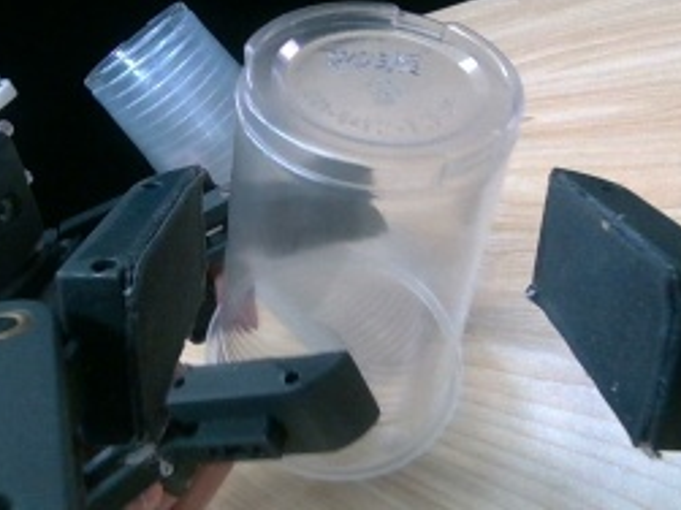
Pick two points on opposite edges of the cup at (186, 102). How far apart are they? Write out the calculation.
True span ≈ 4.9 cm
Endpoints: (137, 144), (235, 61)
Apparent span = √((235 − 137)² + (144 − 61)²) = 128 px
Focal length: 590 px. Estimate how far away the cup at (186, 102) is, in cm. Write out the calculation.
Distance = focal length × true span / apparent span = 590 × 4.9 / 128 = 22.6 cm
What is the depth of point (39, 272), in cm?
17.8
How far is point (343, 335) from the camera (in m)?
0.120
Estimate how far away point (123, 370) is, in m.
0.076
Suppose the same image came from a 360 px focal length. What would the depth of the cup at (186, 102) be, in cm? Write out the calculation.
Distance = focal length × true span / apparent span = 360 × 4.9 / 128 = 13.8 cm
